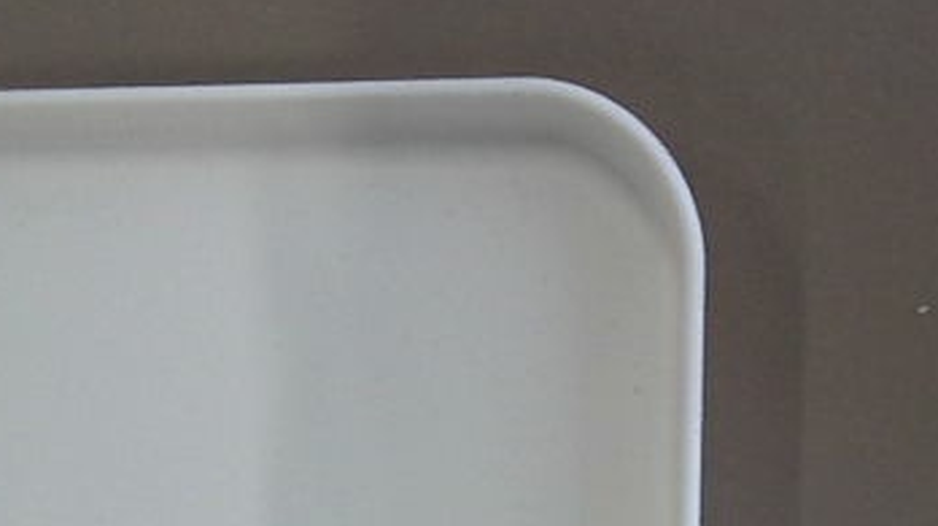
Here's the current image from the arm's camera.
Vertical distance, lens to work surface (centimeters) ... 23
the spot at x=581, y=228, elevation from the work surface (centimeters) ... 0
